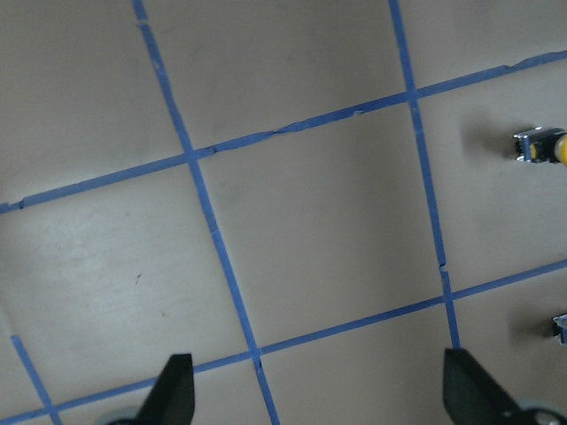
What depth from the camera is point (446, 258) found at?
1.568 feet

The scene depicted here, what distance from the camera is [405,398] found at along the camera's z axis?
520 millimetres

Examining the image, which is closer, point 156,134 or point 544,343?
point 156,134

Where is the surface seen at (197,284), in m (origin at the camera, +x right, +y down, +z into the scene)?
(-0.102, 0.083, 0.456)

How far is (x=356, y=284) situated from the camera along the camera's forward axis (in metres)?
0.475

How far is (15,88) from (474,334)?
57.4cm

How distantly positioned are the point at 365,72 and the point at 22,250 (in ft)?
1.319

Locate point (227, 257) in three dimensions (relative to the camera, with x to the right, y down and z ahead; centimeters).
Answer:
(-6.8, 5.2, 45.2)

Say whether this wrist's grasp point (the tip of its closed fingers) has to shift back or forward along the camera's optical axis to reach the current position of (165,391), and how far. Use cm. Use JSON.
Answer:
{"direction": "back", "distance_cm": 4.2}

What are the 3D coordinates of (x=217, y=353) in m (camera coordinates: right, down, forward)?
(-0.083, 0.169, 0.480)

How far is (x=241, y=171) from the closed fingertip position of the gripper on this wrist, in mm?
296

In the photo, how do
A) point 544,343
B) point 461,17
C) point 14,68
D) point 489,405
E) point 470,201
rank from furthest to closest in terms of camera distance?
point 544,343 → point 470,201 → point 461,17 → point 14,68 → point 489,405

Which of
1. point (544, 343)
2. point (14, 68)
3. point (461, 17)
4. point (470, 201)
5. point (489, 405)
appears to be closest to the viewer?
point (489, 405)

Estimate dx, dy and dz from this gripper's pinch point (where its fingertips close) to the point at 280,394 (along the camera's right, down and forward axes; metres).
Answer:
(-0.021, 0.166, 0.341)

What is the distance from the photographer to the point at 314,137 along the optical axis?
1.412 ft

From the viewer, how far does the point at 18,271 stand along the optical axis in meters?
0.432

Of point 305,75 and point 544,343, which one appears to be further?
point 544,343

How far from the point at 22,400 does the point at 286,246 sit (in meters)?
0.354

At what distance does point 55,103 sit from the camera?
15.66 inches

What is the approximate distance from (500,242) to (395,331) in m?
0.163

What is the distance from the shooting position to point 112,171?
41.8cm

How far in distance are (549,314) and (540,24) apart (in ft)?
1.121

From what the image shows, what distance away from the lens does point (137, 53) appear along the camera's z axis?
0.395 meters

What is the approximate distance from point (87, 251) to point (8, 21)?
0.232 meters

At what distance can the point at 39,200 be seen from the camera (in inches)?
16.45

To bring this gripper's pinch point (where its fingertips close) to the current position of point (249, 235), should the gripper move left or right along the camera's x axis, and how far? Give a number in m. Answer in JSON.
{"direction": "left", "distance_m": 0.054}

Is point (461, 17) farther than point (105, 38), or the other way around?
point (461, 17)
